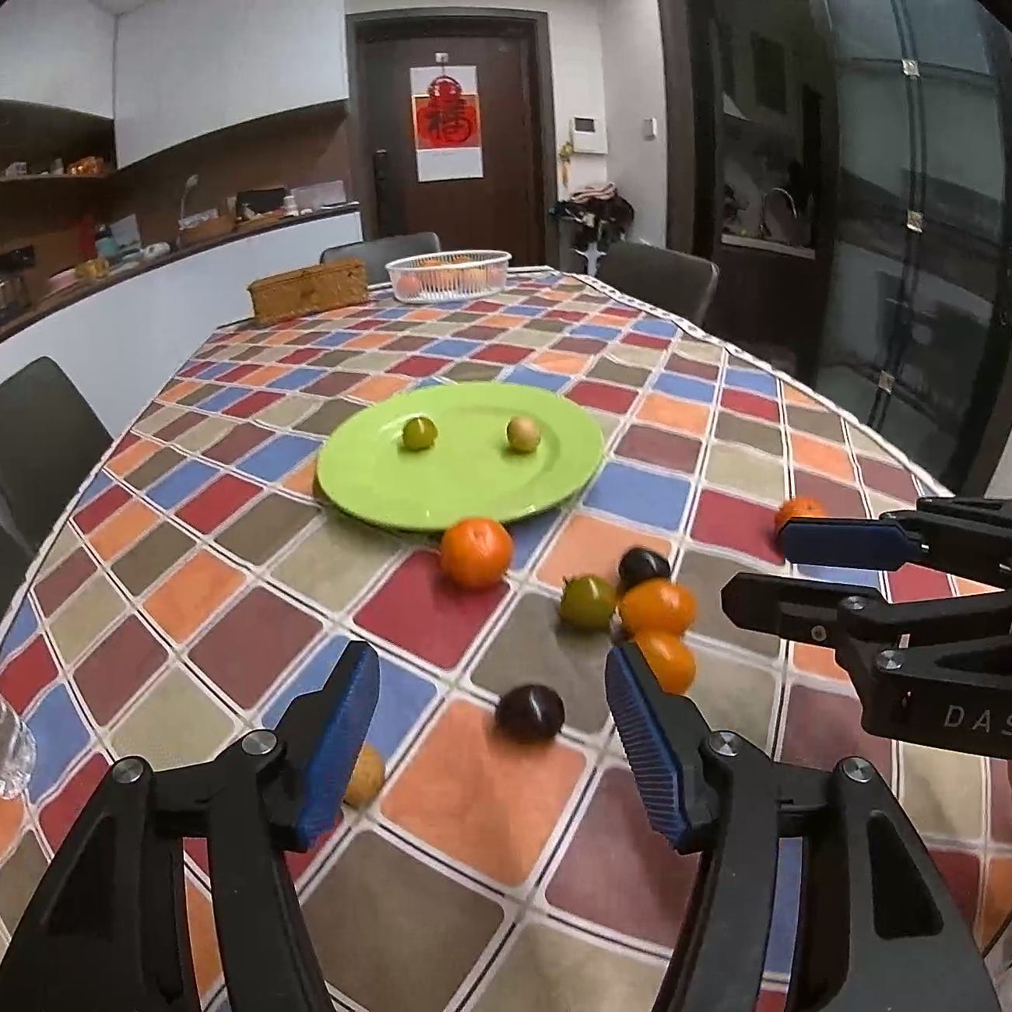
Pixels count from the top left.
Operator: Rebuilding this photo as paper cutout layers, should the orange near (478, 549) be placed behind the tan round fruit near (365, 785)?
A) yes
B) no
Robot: A) yes
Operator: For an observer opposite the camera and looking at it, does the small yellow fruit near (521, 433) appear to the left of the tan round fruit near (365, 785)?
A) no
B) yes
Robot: B) yes
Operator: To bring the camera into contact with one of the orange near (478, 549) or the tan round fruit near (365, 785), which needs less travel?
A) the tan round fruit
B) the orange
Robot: A) the tan round fruit
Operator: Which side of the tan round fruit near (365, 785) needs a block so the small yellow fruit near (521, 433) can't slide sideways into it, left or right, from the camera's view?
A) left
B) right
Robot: B) right
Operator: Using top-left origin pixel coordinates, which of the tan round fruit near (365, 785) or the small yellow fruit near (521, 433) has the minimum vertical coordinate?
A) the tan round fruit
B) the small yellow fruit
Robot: B) the small yellow fruit
